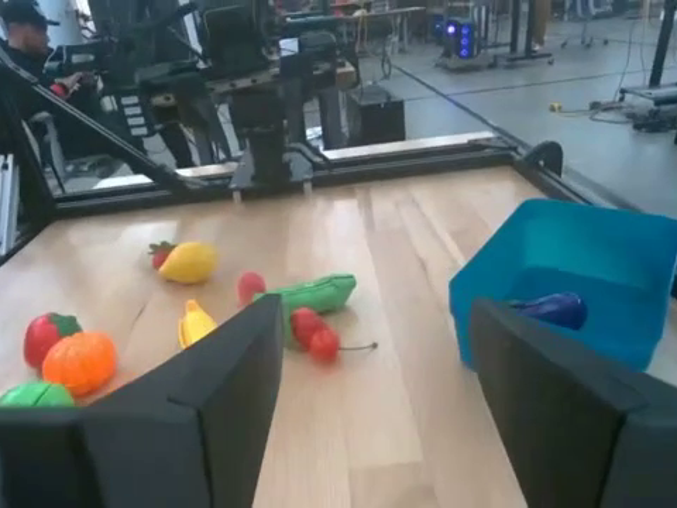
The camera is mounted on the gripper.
* **the blue tupperware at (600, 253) forward separation from fingertips along the tool axis:** 0.292 m.
* **the purple eggplant depth along approach from the jaw tips:** 0.215 m.
* **left/right shift for the purple eggplant:** Right 0.159 m.
* **sideways move to the blue tupperware:** Right 0.229 m.
